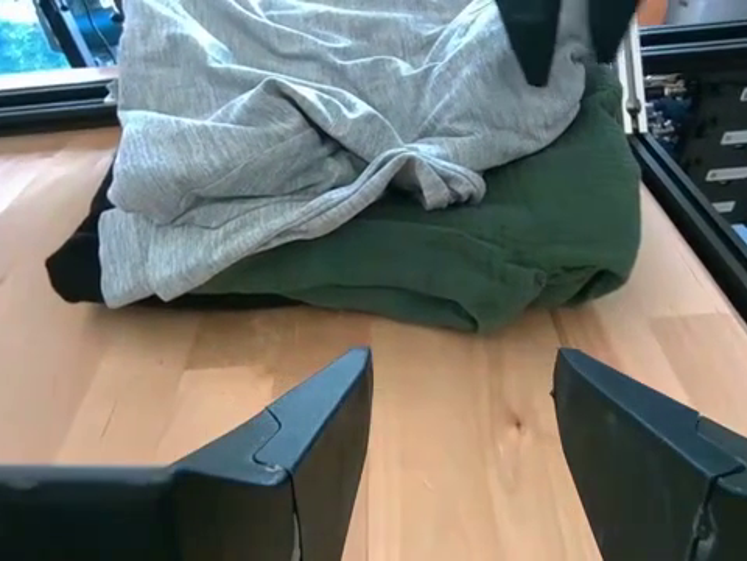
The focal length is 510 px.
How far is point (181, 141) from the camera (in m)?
0.230
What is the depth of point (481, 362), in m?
0.243
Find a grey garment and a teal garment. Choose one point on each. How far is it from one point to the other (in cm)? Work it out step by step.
Grey garment: pixel (302, 103), depth ≈ 23.8 cm
Teal garment: pixel (452, 267), depth ≈ 24.2 cm
Gap in the image plane ≈ 10.5 cm
Depth gap = 24.2 - 23.8 = 0.4 cm
Straight-line distance = √(gap in the image plane² + depth gap²) = √(10.5² + 0.4²) = 10.5 cm
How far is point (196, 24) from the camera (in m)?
0.274
